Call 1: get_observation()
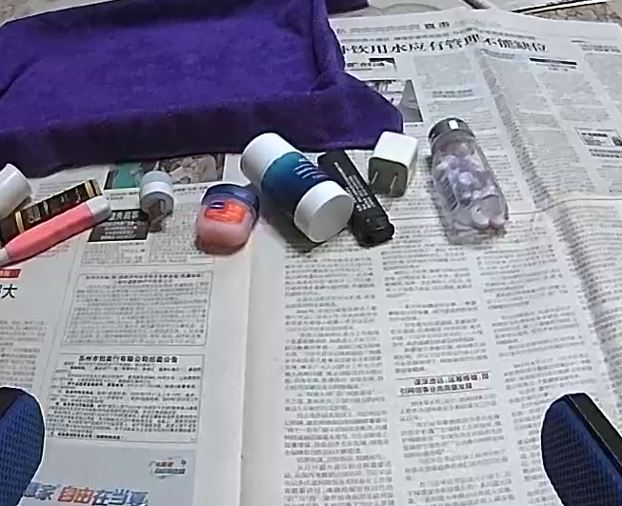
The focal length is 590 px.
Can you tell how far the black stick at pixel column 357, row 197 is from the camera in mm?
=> Approximately 372mm
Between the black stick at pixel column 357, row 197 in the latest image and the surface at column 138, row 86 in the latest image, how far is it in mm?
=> Approximately 237mm
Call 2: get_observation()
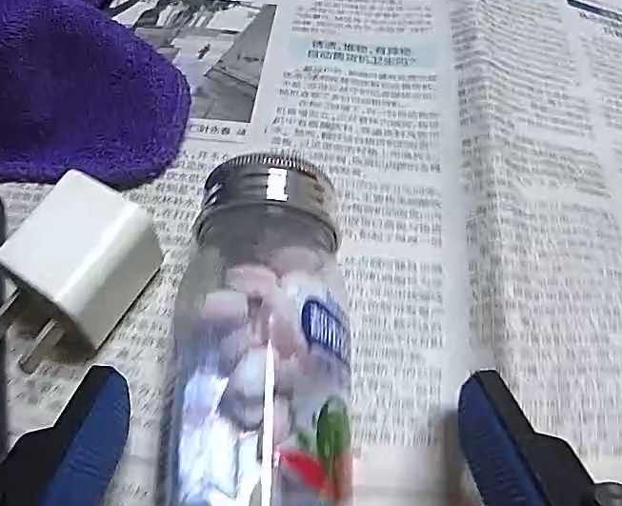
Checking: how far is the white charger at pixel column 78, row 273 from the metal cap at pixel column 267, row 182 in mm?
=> Approximately 44mm
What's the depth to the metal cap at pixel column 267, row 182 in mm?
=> Approximately 123mm
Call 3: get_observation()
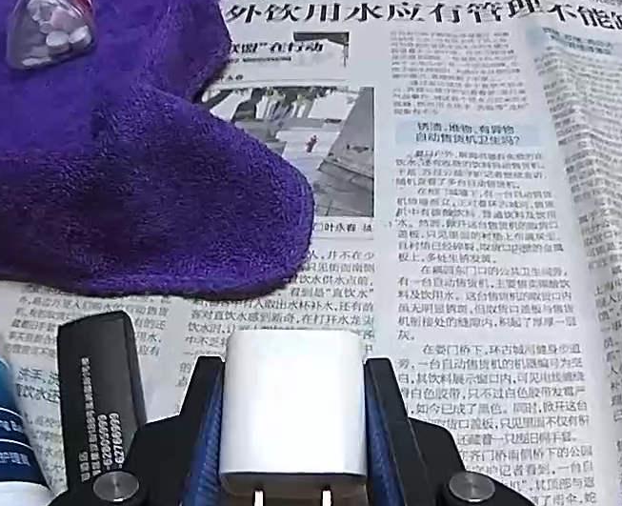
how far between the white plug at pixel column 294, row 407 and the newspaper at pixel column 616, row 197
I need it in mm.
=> Approximately 126mm
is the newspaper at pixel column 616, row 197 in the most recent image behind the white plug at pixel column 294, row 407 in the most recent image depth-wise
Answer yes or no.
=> Yes
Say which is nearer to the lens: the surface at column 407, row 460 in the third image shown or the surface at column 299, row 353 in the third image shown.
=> The surface at column 407, row 460 in the third image shown
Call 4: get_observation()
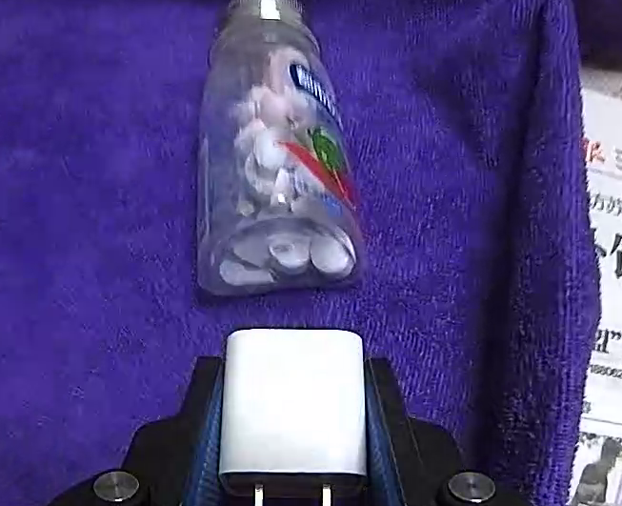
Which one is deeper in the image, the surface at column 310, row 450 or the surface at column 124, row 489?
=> The surface at column 310, row 450
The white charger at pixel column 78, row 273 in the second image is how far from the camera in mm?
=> Approximately 115mm
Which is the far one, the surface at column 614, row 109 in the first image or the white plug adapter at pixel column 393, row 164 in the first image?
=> The surface at column 614, row 109 in the first image
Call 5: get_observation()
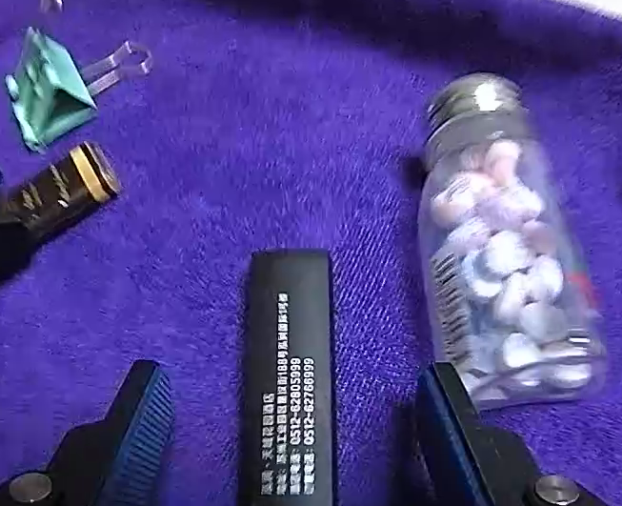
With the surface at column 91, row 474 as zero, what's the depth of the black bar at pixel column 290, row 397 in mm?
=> Approximately 49mm
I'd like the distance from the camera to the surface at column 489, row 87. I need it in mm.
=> Approximately 146mm
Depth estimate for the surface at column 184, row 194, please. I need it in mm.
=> Approximately 173mm
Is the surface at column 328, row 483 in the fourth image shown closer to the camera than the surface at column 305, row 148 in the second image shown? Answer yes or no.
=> Yes
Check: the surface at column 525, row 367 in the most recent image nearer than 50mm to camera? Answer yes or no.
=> No
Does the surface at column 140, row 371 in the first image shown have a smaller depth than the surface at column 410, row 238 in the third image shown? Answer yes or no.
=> No
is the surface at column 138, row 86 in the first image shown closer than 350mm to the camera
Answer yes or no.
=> No
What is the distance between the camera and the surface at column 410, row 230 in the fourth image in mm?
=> Approximately 152mm
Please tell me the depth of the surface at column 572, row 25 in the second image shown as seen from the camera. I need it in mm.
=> Approximately 203mm
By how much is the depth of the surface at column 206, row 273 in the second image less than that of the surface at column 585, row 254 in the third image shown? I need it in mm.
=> 39mm
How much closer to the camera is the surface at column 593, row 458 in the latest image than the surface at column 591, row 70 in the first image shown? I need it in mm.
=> 357mm
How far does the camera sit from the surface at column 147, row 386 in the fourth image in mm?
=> Approximately 136mm
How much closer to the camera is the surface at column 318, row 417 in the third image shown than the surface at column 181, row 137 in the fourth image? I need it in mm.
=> 71mm
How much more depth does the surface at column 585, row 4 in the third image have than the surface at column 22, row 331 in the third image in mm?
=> Approximately 71mm
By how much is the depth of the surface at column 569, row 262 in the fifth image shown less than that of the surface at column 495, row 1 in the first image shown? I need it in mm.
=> 437mm
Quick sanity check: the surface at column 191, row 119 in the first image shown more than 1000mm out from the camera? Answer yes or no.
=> No
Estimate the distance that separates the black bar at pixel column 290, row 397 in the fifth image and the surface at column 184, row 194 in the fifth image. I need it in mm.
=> Approximately 74mm
